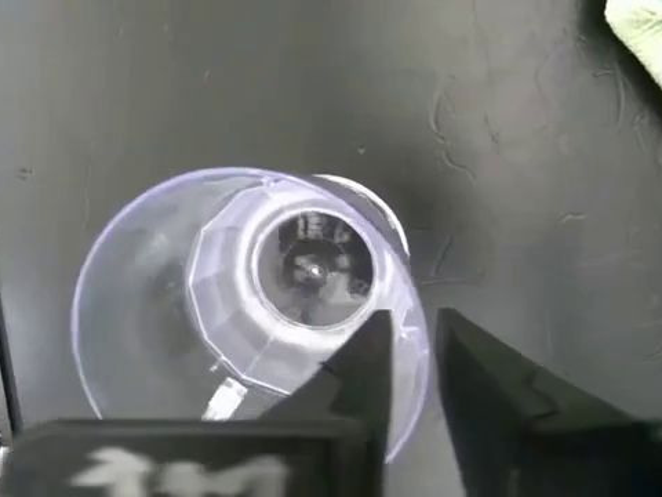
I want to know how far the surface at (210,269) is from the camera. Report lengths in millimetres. 144 mm
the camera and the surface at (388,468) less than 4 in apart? no
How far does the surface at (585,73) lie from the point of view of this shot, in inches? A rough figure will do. 6 in
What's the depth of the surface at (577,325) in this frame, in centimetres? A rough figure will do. 16 cm
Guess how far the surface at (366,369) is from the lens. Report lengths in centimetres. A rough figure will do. 7 cm
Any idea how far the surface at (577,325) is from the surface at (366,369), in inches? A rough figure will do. 5 in
